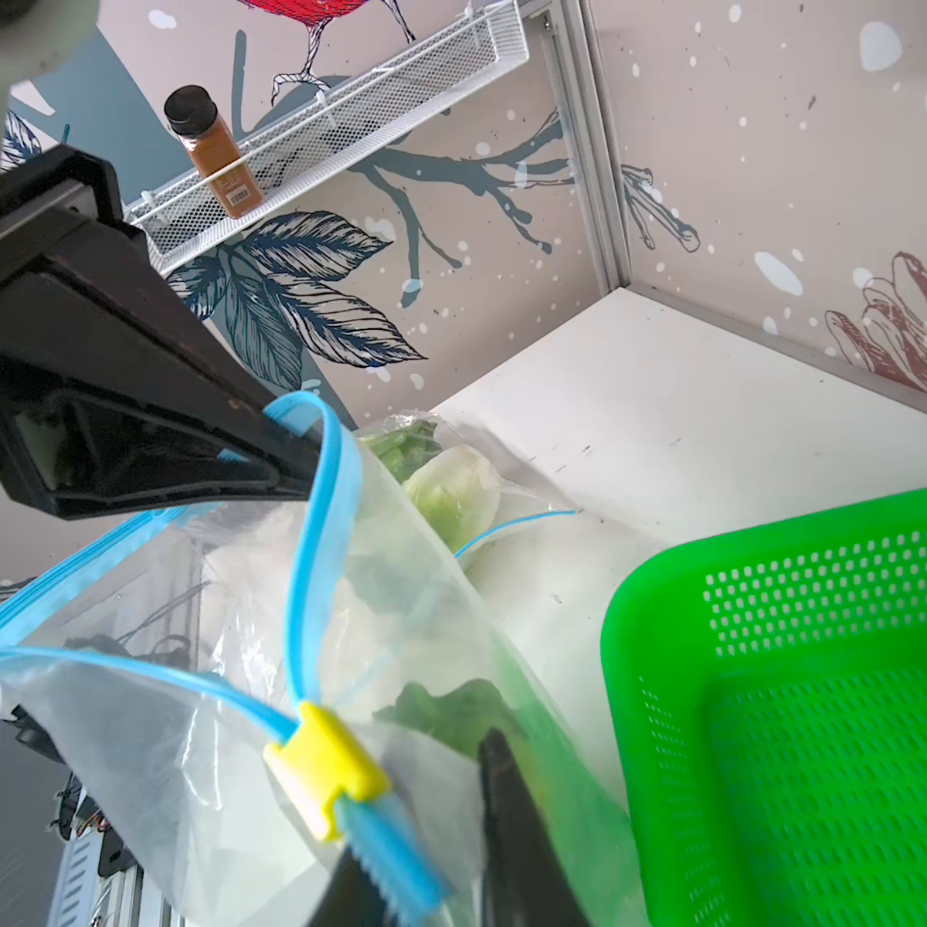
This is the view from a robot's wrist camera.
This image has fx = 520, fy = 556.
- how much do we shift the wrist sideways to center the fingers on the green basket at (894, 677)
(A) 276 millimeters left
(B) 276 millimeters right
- B
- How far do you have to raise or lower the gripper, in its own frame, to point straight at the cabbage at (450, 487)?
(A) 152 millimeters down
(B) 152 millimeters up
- A
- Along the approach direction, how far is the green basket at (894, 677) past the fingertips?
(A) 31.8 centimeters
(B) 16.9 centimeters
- B
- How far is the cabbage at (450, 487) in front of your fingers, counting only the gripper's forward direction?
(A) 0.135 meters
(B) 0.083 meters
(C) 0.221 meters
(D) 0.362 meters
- D
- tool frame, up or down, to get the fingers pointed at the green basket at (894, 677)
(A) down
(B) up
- A
